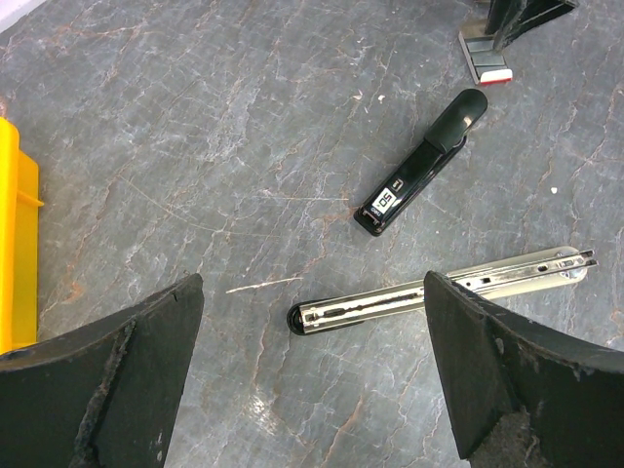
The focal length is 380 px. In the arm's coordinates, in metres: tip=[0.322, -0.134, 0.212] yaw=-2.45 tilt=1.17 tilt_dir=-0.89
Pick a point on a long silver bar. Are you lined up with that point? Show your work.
Long silver bar: at (562, 265)
Where the gripper would land if lowered vertically: (309, 320)
Gap right in the image ≈ 0.227 m
Gap up in the image ≈ 0.046 m
Image right, in the arm's axes = (cos(yaw), sin(yaw)) = (cos(-2.45), sin(-2.45)) = (-0.770, -0.638)
Image up, in the arm's axes = (-sin(yaw), cos(yaw)) = (0.638, -0.770)
Move = gap right × image right + gap up × image up = 0.227 × (-0.770, -0.638) + 0.046 × (0.638, -0.770) = (-0.145, -0.180) m
Goal = tip + move = (0.322, -0.134) + (-0.145, -0.180) = (0.177, -0.314) m
Distance to move = √((-0.145)² + (-0.180)²) = 0.231 m
Lined up (within 0.02 m)? 0.231 ≥ 0.02, so no
